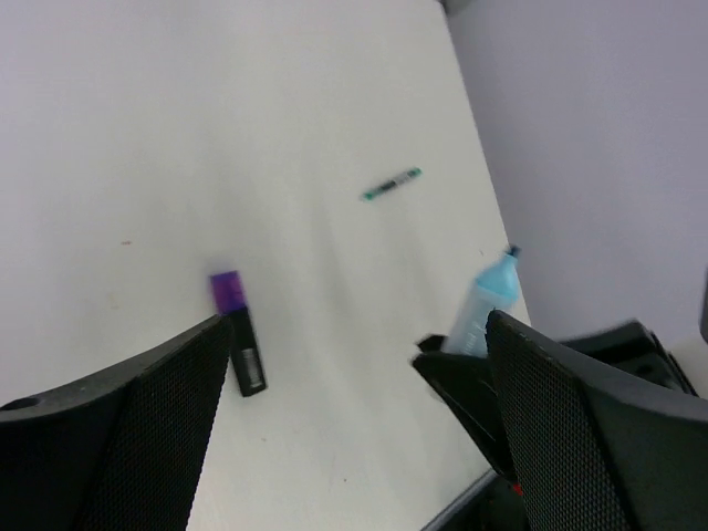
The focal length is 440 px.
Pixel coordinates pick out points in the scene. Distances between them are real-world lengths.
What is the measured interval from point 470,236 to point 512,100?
0.897 feet

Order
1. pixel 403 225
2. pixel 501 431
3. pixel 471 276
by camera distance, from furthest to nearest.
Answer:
pixel 471 276
pixel 403 225
pixel 501 431

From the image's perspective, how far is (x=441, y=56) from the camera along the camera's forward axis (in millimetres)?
695

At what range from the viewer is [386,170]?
0.545 m

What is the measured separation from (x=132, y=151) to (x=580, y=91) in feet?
2.059

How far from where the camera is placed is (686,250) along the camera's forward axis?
59.0 cm

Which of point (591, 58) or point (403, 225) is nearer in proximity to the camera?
point (403, 225)

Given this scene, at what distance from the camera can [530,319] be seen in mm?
768

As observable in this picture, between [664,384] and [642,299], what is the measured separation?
530 mm

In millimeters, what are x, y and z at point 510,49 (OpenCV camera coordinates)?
(251, -365, 719)

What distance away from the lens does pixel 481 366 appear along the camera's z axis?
231 millimetres

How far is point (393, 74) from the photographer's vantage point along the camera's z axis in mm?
597

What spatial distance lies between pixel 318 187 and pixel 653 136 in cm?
48.1

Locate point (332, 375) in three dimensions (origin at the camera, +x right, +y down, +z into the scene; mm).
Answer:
(-27, 107, 428)

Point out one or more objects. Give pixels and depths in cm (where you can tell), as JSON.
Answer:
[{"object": "blue bottle", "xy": [488, 301]}, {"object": "thin green pen", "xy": [391, 185], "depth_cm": 53.7}]

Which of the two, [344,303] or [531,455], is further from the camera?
[344,303]

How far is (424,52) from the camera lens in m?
0.663

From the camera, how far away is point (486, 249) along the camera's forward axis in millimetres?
657
